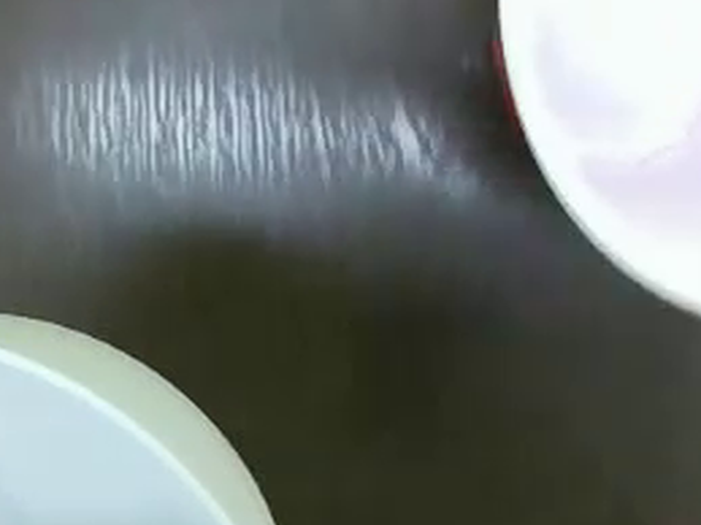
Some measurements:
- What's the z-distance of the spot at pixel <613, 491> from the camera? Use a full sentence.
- Seen from the camera, the spot at pixel <613, 491> lies at a depth of 0.280 m.
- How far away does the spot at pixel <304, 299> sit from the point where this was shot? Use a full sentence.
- Looking through the camera, the spot at pixel <304, 299> is about 0.270 m away.
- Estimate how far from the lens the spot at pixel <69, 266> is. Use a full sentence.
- The picture puts the spot at pixel <69, 266> at a depth of 0.269 m.
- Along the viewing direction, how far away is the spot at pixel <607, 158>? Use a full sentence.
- From the viewpoint of this photo, the spot at pixel <607, 158> is 0.258 m away.
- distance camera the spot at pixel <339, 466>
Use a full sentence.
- The distance from the camera to the spot at pixel <339, 466> is 0.279 m.
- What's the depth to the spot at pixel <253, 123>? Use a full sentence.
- The z-distance from the camera to the spot at pixel <253, 123> is 0.262 m.
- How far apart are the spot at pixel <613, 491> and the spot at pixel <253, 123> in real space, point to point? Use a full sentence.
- The spot at pixel <613, 491> and the spot at pixel <253, 123> are 0.149 m apart.
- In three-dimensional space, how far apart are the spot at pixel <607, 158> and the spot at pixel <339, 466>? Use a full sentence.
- distance from the spot at pixel <607, 158> to the spot at pixel <339, 466> is roughly 0.115 m
